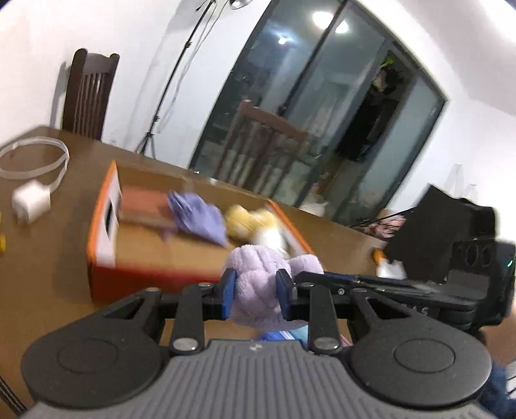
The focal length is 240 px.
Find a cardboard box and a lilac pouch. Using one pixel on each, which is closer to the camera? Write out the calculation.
Cardboard box: pixel (171, 256), depth ≈ 33.0 cm
Lilac pouch: pixel (199, 219), depth ≈ 37.9 cm
Depths: 33.0 < 37.9
Answer: cardboard box
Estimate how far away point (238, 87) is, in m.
1.767
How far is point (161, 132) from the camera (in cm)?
169.1
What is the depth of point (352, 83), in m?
1.895
